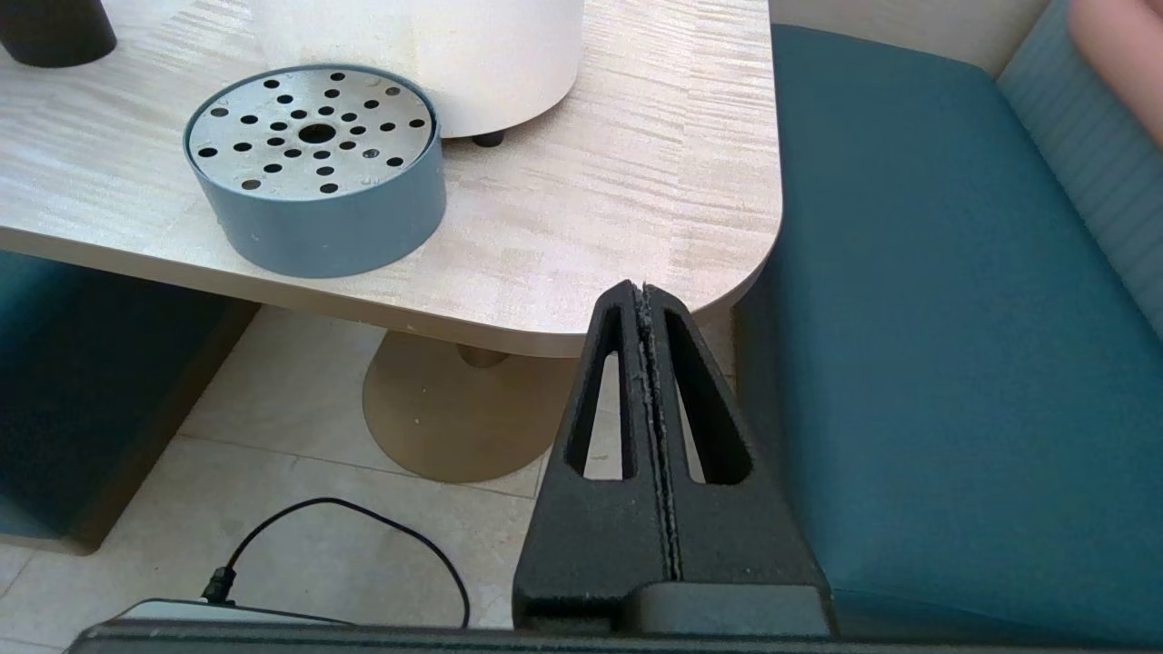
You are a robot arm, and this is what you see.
(1) How wide must the gripper open to fit around the perforated drip tray? Report lengths in m. Roughly is fine. Number only.
Solution: 0.11
(2) Depth of the perforated drip tray from the viewer? Report lengths in m. Roughly is fine. Number only.
Solution: 0.30
